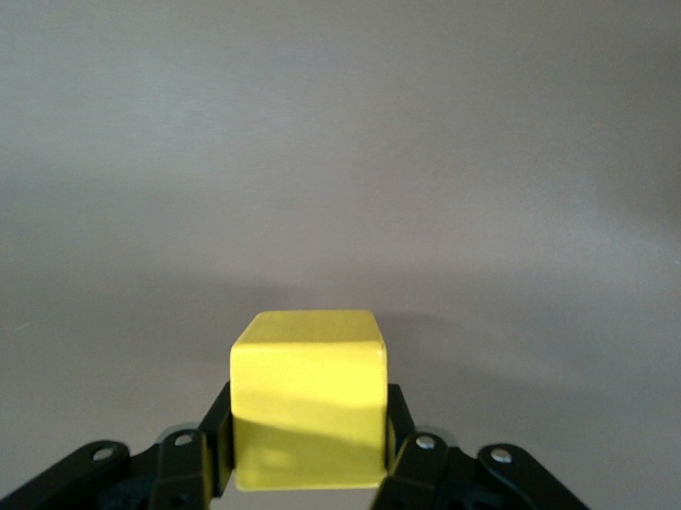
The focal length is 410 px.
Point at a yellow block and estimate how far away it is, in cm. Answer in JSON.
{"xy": [309, 369], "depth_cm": 13.0}
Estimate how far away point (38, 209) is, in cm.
23.6
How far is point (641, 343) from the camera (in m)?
0.23
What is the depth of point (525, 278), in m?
0.23
